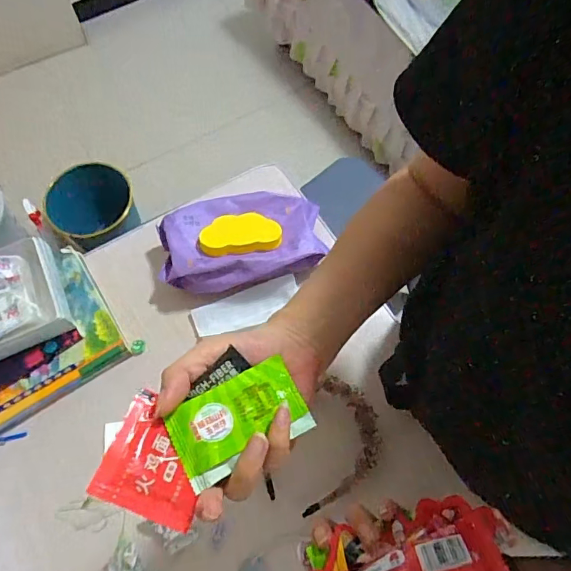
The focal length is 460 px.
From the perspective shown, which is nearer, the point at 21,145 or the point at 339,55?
the point at 339,55

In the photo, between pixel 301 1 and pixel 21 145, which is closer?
pixel 301 1

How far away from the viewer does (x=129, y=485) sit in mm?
264

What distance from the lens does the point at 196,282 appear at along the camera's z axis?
63.9 cm

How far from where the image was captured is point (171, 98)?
1879mm

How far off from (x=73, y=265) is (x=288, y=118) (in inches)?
50.62

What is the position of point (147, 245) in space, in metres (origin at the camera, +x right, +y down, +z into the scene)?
(-0.215, -0.062, 0.724)

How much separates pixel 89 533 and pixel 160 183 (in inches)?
55.10

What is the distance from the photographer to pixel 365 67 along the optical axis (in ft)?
4.710

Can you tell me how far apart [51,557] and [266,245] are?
0.457 meters

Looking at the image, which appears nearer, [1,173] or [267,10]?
[267,10]

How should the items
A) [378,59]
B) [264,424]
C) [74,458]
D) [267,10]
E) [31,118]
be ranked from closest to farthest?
[264,424], [74,458], [378,59], [267,10], [31,118]

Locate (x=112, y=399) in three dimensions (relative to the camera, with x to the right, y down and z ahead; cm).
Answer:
(-23.2, 15.3, 62.4)

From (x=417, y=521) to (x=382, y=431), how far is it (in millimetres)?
247

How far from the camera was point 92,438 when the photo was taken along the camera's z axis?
1.983ft

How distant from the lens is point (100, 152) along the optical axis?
2173 mm

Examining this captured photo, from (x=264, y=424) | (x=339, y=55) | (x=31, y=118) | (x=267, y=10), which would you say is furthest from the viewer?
(x=31, y=118)

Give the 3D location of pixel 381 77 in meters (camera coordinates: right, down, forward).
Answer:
(0.296, -0.640, 1.428)

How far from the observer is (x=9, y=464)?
57.9cm

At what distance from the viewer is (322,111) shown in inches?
67.32

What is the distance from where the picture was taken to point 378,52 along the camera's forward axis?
4.524ft

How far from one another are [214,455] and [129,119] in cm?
223.9

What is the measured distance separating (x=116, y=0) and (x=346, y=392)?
2.067 meters
